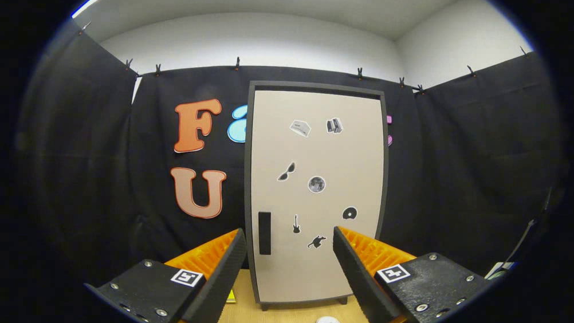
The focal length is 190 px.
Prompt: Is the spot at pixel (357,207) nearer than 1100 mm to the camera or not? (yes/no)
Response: yes

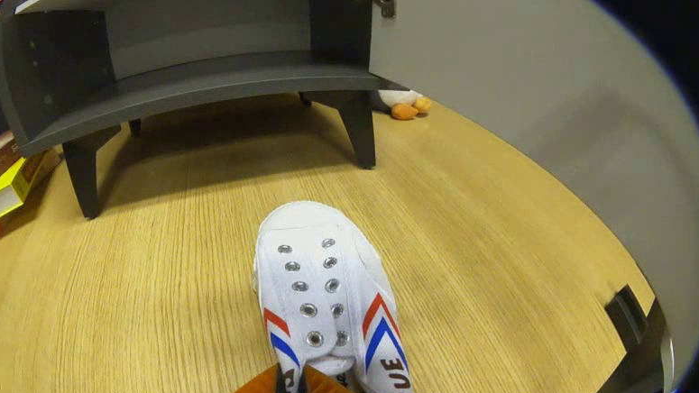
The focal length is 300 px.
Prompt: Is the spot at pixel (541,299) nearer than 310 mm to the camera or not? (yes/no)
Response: yes

